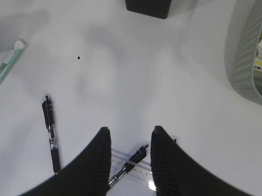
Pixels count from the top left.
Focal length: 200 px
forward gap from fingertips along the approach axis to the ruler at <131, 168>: 0.150 meters
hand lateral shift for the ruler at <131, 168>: Right by 0.004 meters
